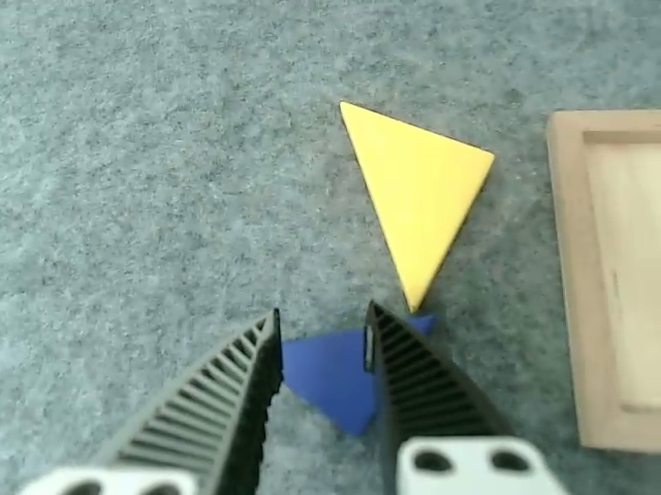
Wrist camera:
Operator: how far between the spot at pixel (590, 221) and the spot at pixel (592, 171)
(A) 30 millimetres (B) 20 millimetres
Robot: B
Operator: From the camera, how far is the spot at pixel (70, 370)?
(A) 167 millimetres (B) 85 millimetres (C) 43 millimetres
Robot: A
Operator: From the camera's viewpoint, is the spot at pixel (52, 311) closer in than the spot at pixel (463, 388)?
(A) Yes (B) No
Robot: B
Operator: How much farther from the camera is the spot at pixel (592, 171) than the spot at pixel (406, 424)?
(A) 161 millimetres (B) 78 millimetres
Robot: B
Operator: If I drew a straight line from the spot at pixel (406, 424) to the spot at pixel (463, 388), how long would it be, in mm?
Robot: 15 millimetres.
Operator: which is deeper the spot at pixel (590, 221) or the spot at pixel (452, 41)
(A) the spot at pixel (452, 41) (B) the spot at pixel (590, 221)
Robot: A
